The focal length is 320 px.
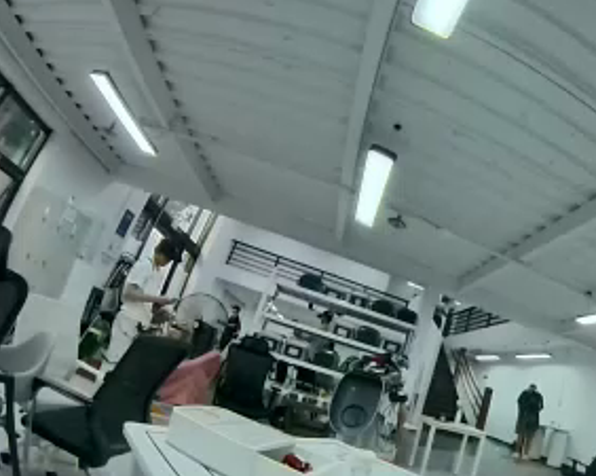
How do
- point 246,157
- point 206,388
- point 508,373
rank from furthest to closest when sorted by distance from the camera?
point 508,373
point 246,157
point 206,388

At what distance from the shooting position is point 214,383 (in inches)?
121.51

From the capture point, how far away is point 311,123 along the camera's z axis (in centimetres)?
286.3

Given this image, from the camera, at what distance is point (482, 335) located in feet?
14.295

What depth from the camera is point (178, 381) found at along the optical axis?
2899 mm

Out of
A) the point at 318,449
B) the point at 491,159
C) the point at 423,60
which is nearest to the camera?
the point at 318,449

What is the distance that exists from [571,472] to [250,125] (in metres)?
6.072

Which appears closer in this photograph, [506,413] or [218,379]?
[218,379]

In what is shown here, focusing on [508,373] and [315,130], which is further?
[508,373]

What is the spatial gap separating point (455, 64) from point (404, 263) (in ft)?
10.079

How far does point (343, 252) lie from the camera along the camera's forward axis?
451.6 cm

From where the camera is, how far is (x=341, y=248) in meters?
4.528

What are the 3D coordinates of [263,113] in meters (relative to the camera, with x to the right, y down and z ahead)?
(-0.339, -1.084, 3.017)

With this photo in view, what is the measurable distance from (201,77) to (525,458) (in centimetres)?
627.5

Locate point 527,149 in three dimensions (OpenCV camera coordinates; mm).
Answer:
(1520, -740, 1913)

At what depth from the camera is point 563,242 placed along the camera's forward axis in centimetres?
218.1

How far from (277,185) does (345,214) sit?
36.32 inches

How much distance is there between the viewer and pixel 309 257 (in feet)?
19.412

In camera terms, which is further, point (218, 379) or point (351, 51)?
point (218, 379)

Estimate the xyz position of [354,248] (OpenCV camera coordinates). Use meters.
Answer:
(0.756, 0.133, 4.513)

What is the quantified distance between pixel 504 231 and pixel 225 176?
11.190ft

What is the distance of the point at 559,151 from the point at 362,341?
9.781ft

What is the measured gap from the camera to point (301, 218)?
4672 mm
